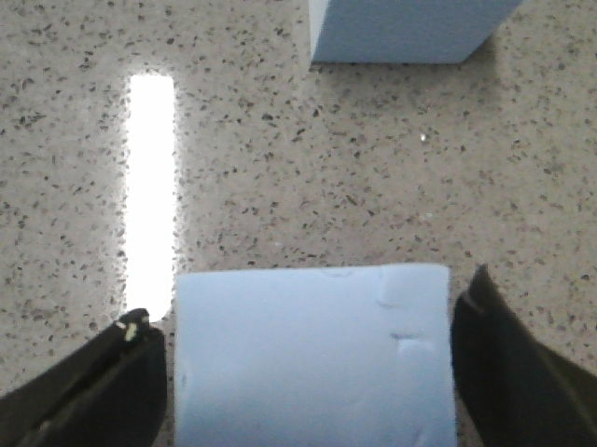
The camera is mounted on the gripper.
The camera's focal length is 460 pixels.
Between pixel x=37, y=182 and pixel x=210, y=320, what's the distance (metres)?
roughly 0.09 m
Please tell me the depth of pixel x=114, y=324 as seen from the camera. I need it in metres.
About 0.10 m.
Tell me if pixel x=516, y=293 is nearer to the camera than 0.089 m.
no
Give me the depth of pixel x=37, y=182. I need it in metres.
That's 0.15 m.
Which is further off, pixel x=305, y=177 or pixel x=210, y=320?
That would be pixel x=305, y=177.
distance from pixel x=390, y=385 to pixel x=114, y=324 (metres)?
It's about 0.06 m.
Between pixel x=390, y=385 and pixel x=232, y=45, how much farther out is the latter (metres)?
Just about 0.07 m.
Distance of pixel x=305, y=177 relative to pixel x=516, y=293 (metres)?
Approximately 0.09 m.
